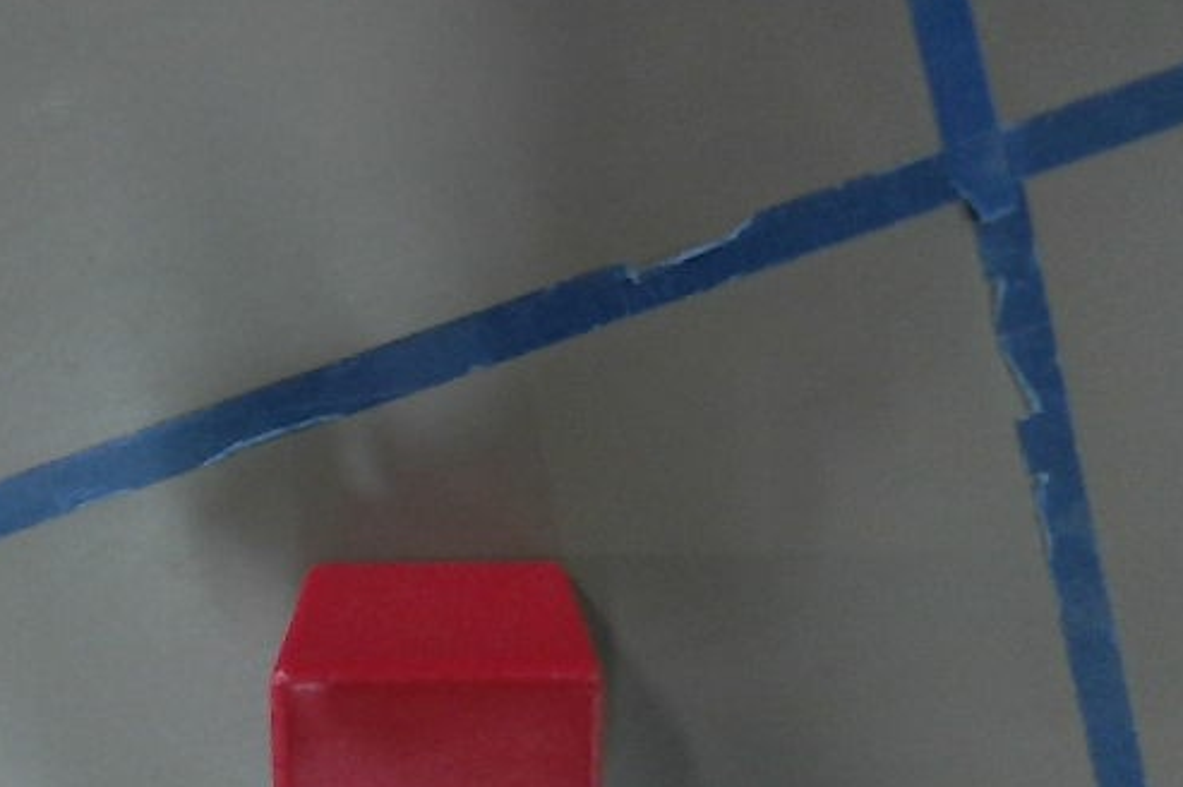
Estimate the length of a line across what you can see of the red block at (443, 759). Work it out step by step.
True size ≈ 4.8 cm
Opposite edges: (274, 759), (598, 759)
Apparent size = 598 - 274 = 324 px
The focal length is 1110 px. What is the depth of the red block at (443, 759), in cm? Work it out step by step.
Depth = focal length · true size / apparent size = 1110 · 4.8 / 324 = 16.4 cm
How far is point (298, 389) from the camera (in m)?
0.20
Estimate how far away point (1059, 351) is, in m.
0.20
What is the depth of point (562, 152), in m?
0.19
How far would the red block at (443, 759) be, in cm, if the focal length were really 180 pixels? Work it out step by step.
Depth = focal length · true size / apparent size = 180 · 4.8 / 324 = 2.7 cm
